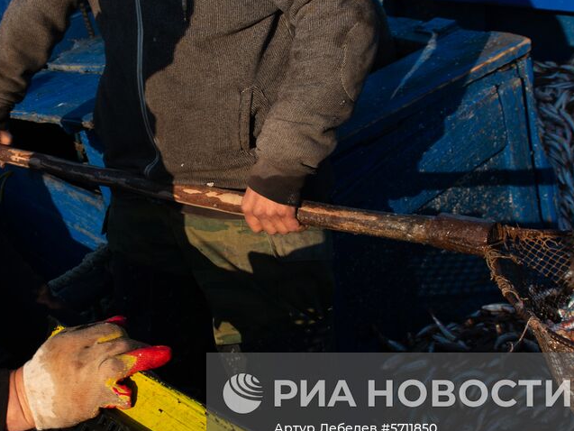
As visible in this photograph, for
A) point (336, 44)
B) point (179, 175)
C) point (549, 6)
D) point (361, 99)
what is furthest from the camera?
point (549, 6)

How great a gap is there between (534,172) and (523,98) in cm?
45

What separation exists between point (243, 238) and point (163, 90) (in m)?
0.65

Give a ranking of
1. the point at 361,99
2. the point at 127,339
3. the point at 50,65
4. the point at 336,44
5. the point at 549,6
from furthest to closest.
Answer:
1. the point at 549,6
2. the point at 50,65
3. the point at 361,99
4. the point at 336,44
5. the point at 127,339

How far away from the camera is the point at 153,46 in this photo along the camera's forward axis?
2885 mm

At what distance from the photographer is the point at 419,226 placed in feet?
8.38

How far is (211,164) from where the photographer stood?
3.05m

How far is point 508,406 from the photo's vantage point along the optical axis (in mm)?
3975

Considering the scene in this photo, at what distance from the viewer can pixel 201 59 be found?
2.84 metres

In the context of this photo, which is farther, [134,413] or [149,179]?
[149,179]

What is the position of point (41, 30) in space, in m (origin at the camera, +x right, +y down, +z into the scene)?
(-1.06, -0.79, 3.33)

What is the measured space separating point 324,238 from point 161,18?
1046mm

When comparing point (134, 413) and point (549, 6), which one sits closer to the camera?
point (134, 413)

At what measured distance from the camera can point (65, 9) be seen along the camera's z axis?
3306mm

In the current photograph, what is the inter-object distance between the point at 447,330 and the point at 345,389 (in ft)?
2.41

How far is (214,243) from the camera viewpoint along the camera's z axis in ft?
10.5

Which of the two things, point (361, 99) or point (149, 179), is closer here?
point (149, 179)

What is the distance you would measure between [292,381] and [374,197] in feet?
3.05

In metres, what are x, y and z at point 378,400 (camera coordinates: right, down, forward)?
(0.42, 0.87, 4.01)

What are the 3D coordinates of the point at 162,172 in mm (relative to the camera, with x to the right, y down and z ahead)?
(-493, -170, 3155)

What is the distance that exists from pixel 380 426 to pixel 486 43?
82.8 inches

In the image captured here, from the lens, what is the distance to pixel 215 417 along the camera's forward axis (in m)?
2.03

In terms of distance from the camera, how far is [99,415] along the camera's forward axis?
2.22 meters
